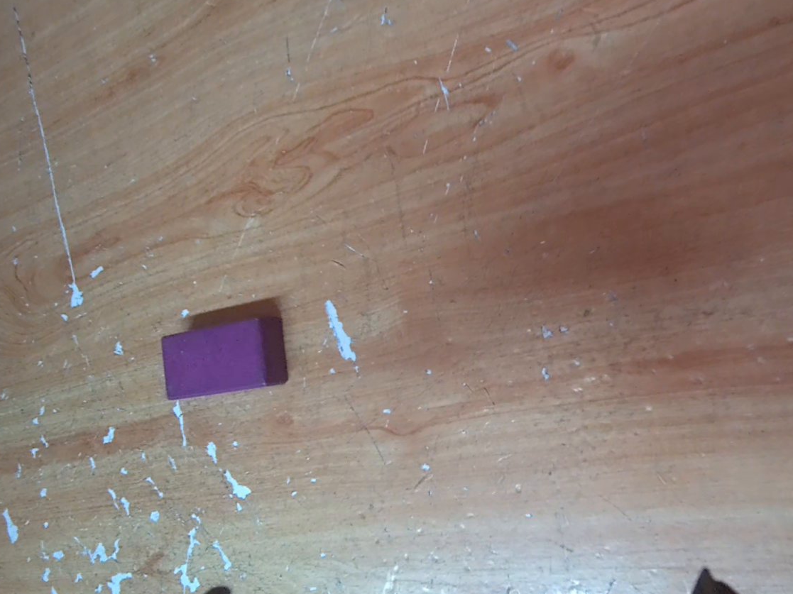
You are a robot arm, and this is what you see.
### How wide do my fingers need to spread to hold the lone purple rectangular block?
about 2.9 centimetres

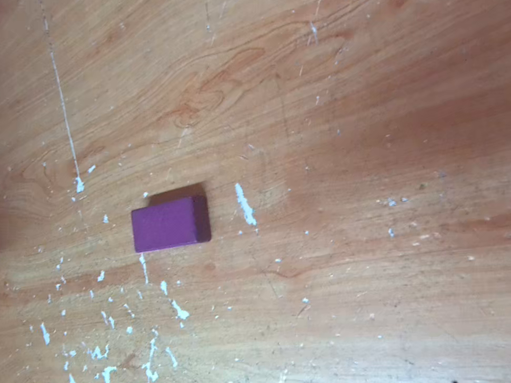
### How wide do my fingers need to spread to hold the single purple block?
about 2.8 centimetres

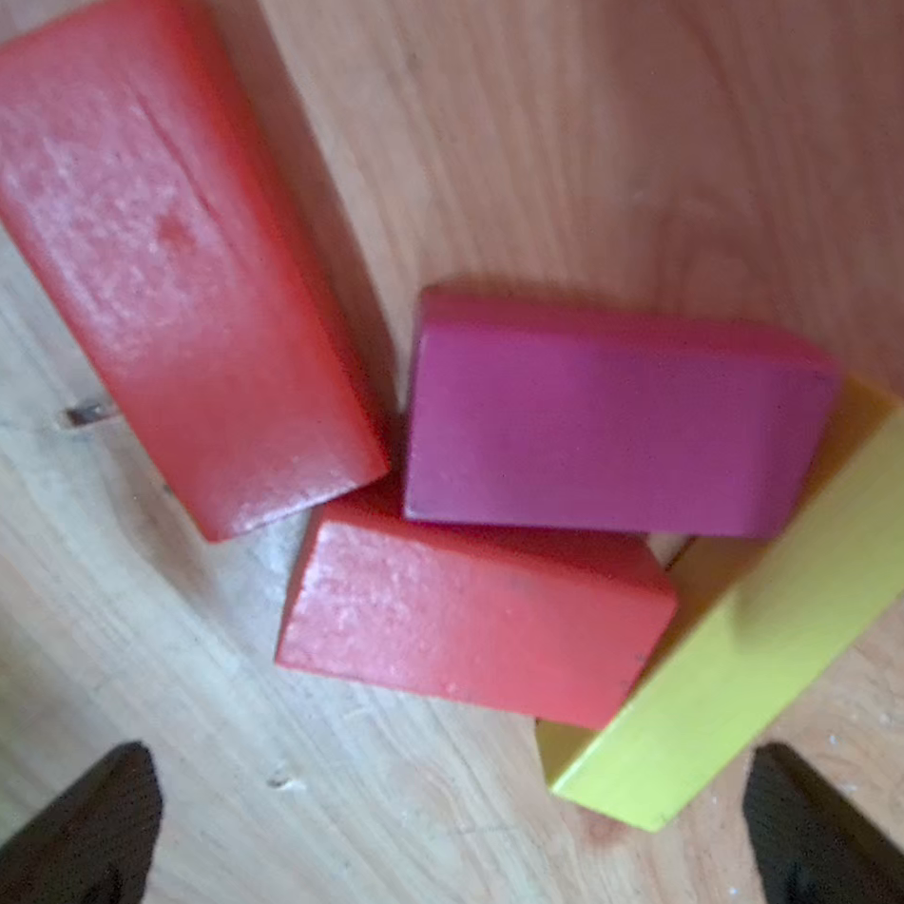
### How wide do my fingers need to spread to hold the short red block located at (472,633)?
about 3.0 centimetres

